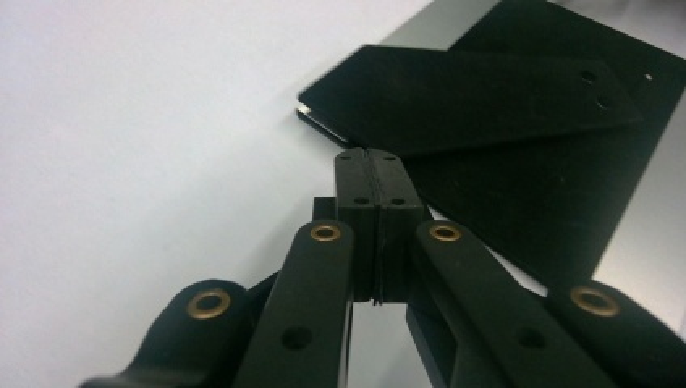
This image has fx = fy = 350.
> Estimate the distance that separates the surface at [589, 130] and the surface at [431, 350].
approximately 13 cm
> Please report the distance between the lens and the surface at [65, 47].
approximately 18 cm
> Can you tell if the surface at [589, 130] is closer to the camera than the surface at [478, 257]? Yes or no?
no
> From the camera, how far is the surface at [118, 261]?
approximately 12 cm
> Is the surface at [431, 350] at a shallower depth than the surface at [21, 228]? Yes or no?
yes
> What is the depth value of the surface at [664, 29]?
approximately 20 cm
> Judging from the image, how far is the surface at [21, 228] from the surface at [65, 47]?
approximately 10 cm
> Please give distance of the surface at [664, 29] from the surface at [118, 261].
approximately 30 cm
